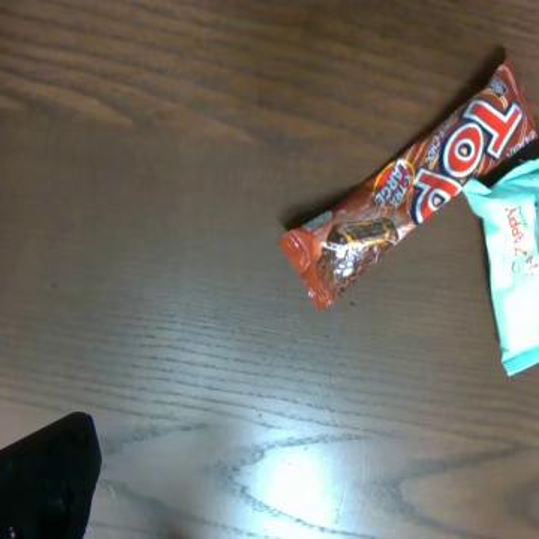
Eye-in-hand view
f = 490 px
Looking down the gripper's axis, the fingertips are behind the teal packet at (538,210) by 8 inches.
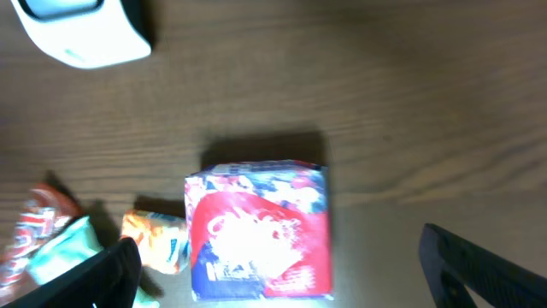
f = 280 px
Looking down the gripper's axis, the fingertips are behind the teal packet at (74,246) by 6 inches.
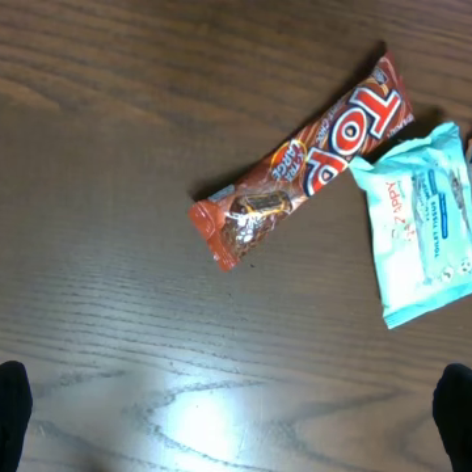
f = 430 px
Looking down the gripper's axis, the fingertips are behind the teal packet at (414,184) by 8 inches.
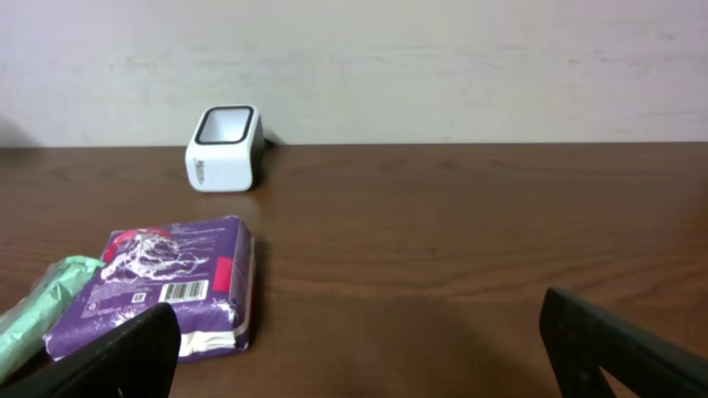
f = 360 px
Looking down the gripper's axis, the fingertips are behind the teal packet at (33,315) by 6 inches.
